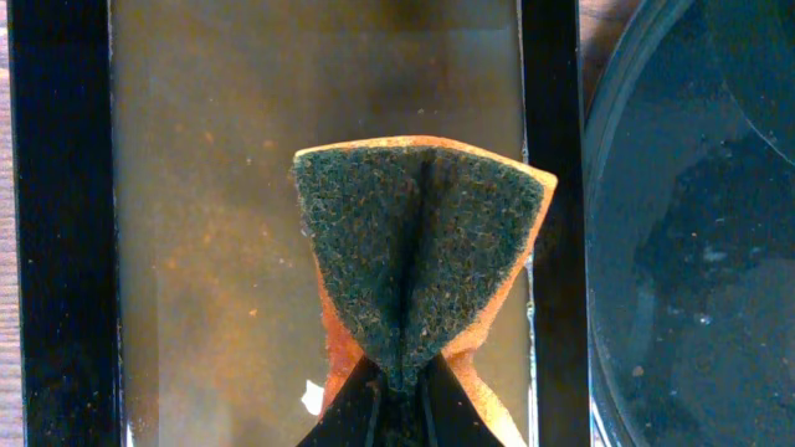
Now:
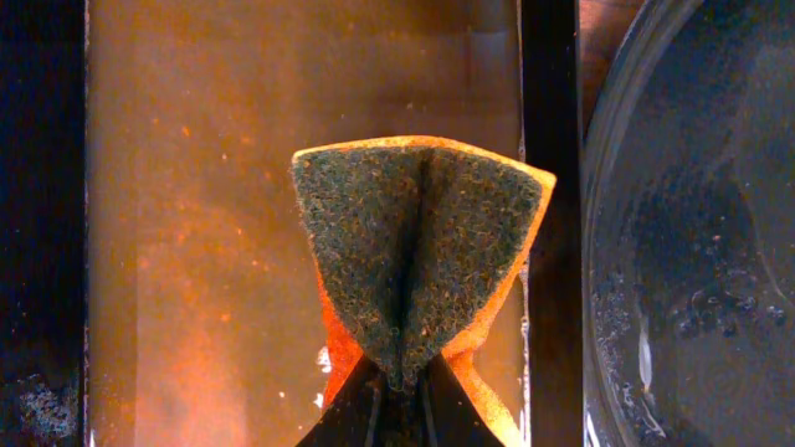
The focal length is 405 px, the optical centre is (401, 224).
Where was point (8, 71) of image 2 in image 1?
[44, 83]
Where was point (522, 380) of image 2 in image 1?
[528, 361]
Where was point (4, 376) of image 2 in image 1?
[52, 373]
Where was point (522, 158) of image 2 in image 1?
[525, 157]
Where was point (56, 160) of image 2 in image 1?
[87, 167]
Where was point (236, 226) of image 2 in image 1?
[260, 226]
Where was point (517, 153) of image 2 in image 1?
[519, 152]
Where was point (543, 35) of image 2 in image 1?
[547, 43]
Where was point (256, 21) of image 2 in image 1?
[274, 30]
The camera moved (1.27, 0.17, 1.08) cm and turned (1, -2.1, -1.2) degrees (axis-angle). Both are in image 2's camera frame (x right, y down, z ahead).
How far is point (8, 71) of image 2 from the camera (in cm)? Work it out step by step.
Same point in image 1: (44, 83)
Lens distortion: small
Without the rotation = (44, 83) rotated by (-1, 2.1, 1.2) degrees = (74, 88)
Parallax in x = 74 - 8 = 66 px
Pixels from centre = 74 - 401 = -327 px
Depth = (focal length * move right - pixels from centre * move ahead) / parallax = (405 * 1.27 - (-327) * 1.08) / 66 = (514.35 - (-353.16)) / 66 = 867.51 / 66 = 13.1 cm
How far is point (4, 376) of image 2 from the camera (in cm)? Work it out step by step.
Same point in image 1: (52, 373)
Lens distortion: small
Without the rotation = (52, 373) rotated by (-1, 2.1, 1.2) degrees = (72, 369)
Parallax in x = 72 - 4 = 68 px
Pixels from centre = 72 - 401 = -329 px
Depth = (focal length * move right - pixels from centre * move ahead) / parallax = (405 * 1.27 - (-329) * 1.08) / 68 = (514.35 - (-355.32)) / 68 = 869.67 / 68 = 12.8 cm
